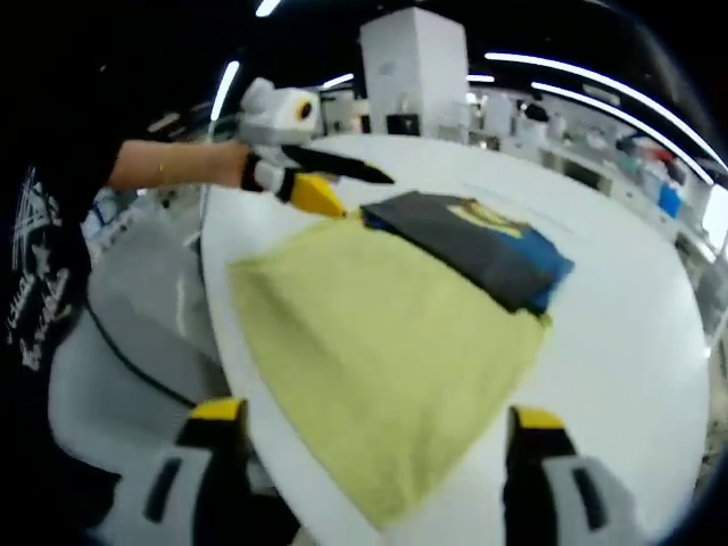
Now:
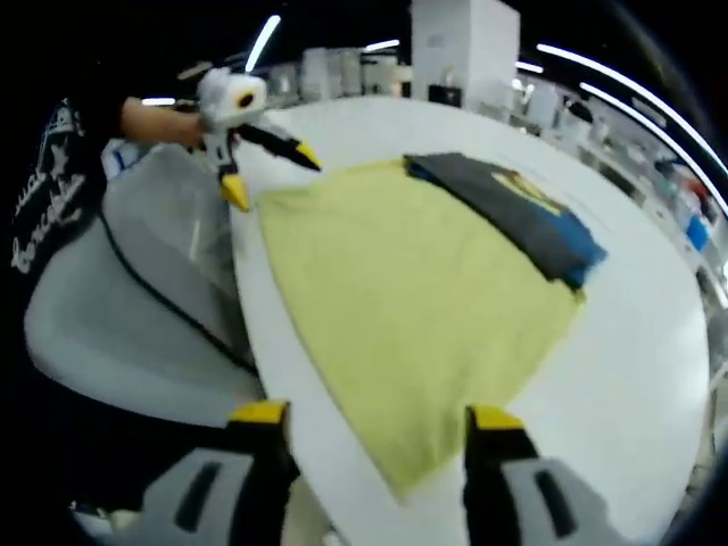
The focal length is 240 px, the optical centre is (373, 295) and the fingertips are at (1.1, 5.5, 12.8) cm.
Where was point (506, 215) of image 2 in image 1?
[463, 252]
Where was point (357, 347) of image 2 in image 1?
[329, 410]
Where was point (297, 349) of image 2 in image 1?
[278, 416]
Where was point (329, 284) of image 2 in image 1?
[297, 353]
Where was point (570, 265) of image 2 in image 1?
[533, 291]
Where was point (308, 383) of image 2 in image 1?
[291, 444]
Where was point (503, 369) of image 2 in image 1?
[469, 410]
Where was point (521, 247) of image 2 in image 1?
[480, 284]
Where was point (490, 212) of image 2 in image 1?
[446, 252]
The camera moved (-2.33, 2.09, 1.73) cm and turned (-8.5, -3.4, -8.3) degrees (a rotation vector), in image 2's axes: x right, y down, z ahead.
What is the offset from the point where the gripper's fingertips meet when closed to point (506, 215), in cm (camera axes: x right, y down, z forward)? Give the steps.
Match in image 1: (463, 252)
Lens distortion: too large to triangulate
Estimated depth ≈ 25.7 cm
Right of the camera ≈ 16.8 cm
Down from the camera ≈ -10.1 cm
From the fingertips = (right, down, depth) − fingertips = (16.8, -10.1, 25.7) − (1.1, 5.5, 12.8) = (15.7, -15.6, 12.9) cm
Between the fingers? no
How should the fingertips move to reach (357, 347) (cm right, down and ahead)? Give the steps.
Match in image 1: (329, 410)
Lens distortion: too large to triangulate
Estimated depth ≈ 16.1 cm
Right of the camera = (x − centre x) × depth ÷ focal length = (357 − 373) × 16.1 ÷ 240 = -1.1 cm
Down from the camera = (y − centre y) × depth ÷ focal length = (347 − 295) × 16.1 ÷ 240 = 3.5 cm
From the fingertips = (right, down, depth) − fingertips = (-1.1, 3.5, 16.1) − (1.1, 5.5, 12.8) = (-2.2, -2.0, 3.3) cm
Between the fingers? no
